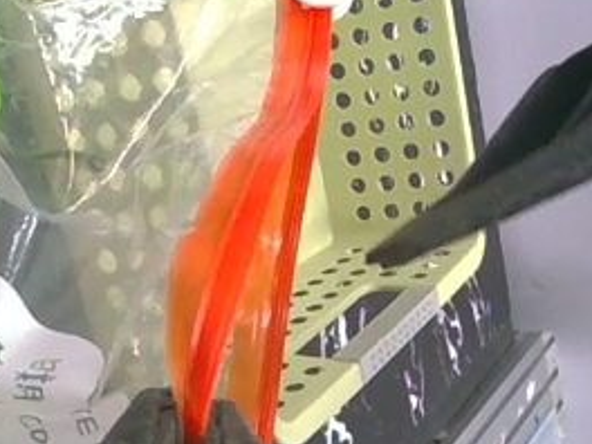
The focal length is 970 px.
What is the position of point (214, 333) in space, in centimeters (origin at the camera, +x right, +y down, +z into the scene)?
(-1.2, 1.6, 13.8)

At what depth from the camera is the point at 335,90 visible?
0.500 metres

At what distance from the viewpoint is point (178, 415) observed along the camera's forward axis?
0.129 meters

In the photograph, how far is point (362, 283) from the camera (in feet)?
1.499

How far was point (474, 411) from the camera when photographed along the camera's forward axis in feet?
2.283

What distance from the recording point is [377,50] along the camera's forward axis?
48.4 cm

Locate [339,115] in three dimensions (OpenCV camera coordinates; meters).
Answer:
(0.021, -0.053, 0.503)

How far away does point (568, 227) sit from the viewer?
0.778 meters

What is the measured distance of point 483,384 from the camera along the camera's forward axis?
724 mm

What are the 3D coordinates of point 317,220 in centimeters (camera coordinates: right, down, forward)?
(1.0, 0.0, 51.1)

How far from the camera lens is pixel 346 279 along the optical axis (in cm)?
46.9

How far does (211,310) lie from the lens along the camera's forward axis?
0.459ft
